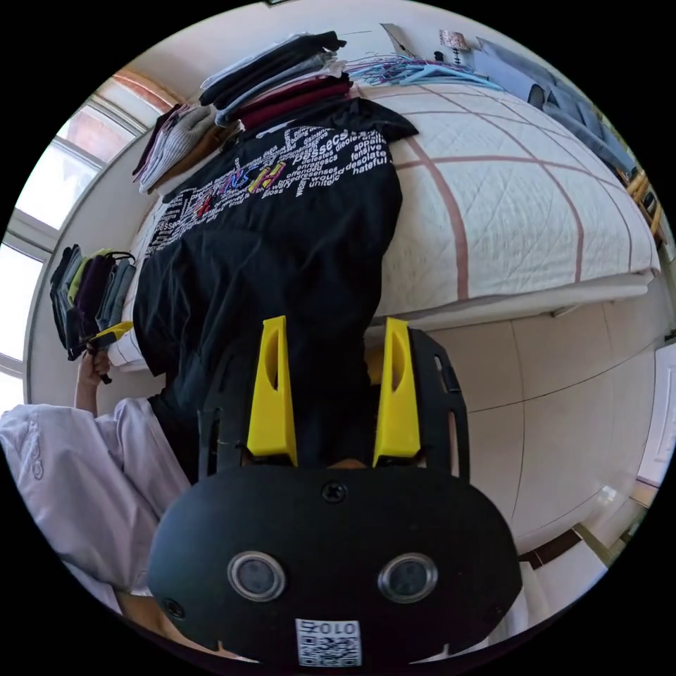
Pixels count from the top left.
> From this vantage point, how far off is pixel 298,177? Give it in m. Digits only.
0.199
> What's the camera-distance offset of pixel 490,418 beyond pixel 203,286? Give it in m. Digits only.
0.297
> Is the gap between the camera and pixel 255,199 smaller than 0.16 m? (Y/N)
N
